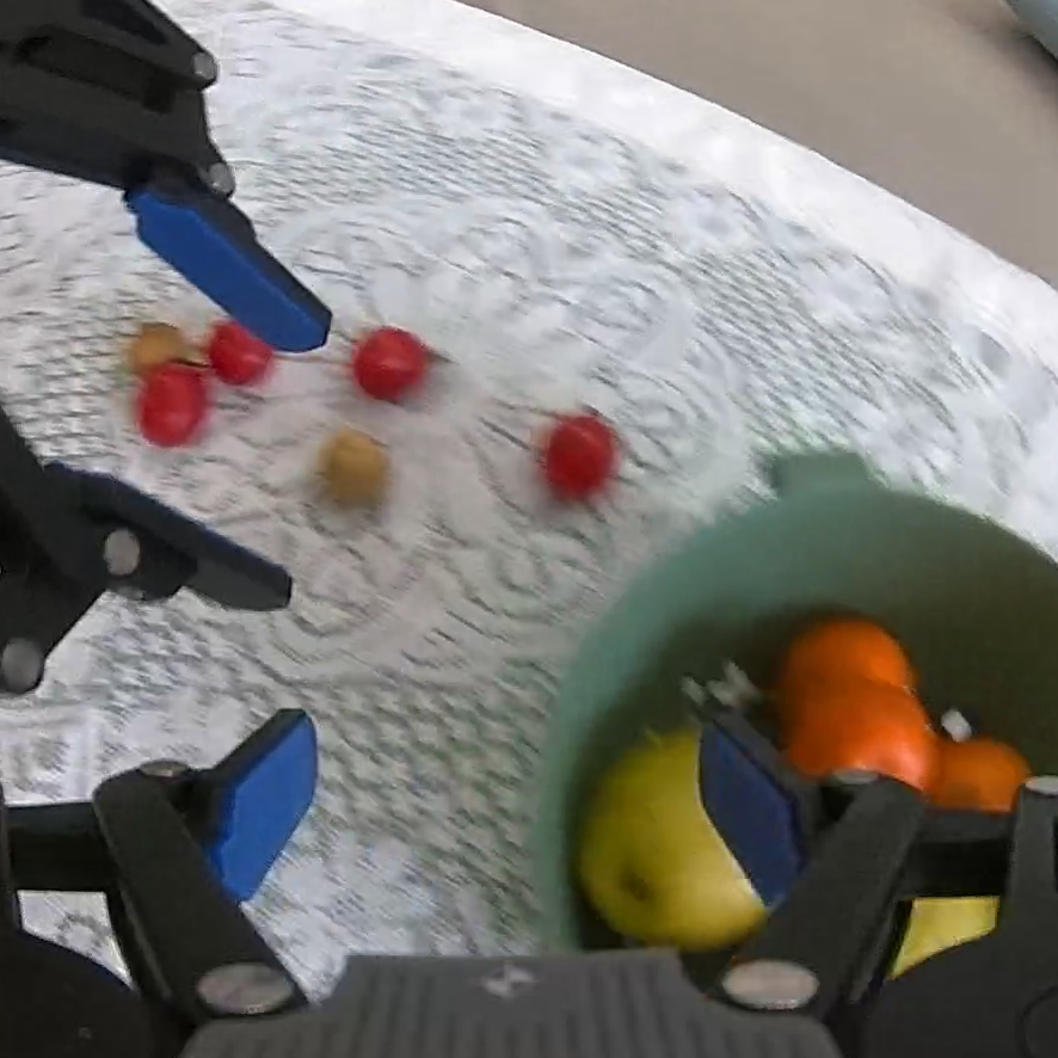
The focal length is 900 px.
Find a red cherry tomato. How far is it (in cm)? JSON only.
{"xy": [392, 362], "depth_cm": 34.1}
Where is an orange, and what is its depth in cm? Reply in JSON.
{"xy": [869, 724], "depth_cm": 22.3}
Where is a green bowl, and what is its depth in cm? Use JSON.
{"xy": [1009, 643], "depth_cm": 25.3}
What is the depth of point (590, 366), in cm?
37.3
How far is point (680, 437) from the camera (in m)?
0.356
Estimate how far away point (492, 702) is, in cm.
29.4
